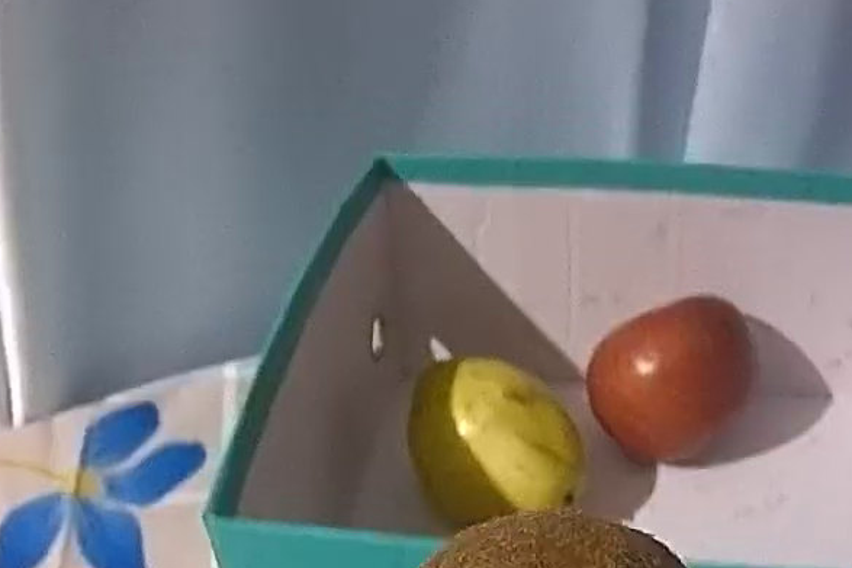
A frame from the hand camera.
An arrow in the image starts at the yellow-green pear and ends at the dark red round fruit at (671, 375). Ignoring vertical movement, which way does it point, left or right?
Right

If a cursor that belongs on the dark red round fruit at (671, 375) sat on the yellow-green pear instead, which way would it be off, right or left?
Left

